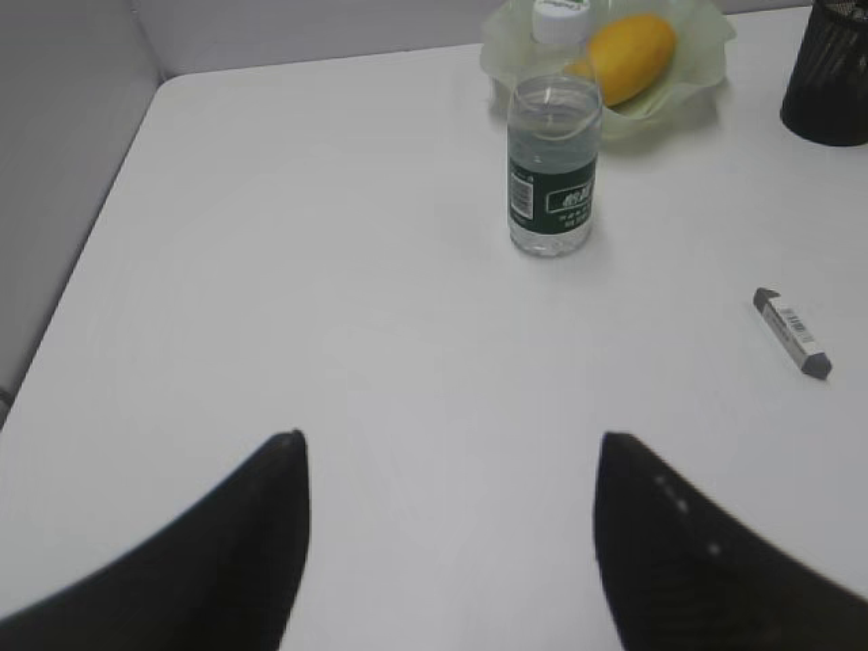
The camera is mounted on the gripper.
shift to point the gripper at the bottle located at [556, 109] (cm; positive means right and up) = [6.8, 4.0]
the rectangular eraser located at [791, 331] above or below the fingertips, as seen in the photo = above
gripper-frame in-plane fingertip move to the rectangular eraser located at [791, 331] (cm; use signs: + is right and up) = [20.7, -8.4]
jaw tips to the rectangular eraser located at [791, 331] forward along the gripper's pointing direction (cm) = 26.7
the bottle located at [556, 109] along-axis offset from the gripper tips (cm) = 31.3
